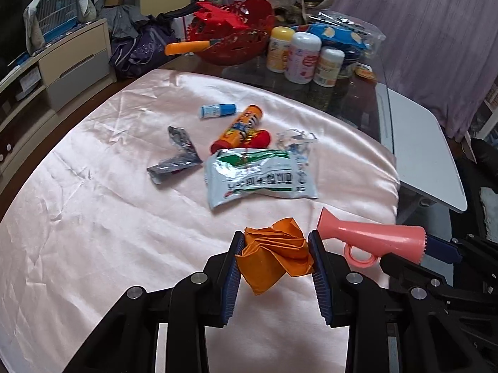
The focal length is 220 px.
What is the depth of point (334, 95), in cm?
42.5
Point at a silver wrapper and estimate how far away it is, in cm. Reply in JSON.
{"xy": [174, 163], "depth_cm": 23.0}
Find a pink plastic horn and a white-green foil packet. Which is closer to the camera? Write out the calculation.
Pink plastic horn: pixel (372, 236), depth ≈ 15.2 cm
White-green foil packet: pixel (259, 176), depth ≈ 23.0 cm
Depths: 15.2 < 23.0
Closer to the camera: pink plastic horn
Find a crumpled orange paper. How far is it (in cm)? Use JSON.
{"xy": [275, 255], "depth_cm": 10.0}
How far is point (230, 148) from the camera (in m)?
0.245
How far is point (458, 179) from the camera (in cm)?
54.7
